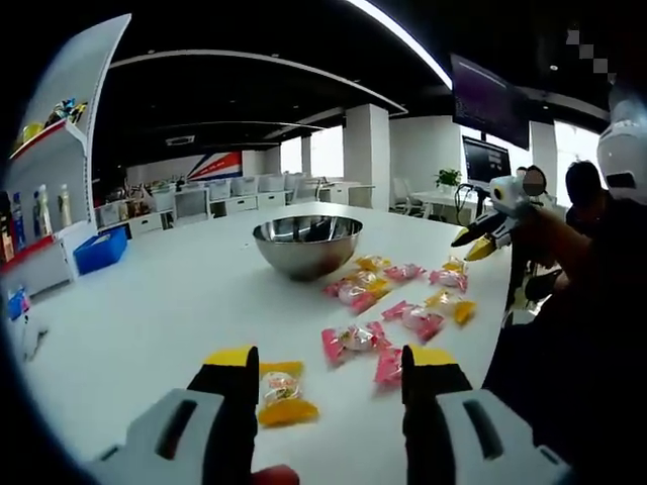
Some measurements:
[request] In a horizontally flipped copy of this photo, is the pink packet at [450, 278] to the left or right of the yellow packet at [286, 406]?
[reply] left
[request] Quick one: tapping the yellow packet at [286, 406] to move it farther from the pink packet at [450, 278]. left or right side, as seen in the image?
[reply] right
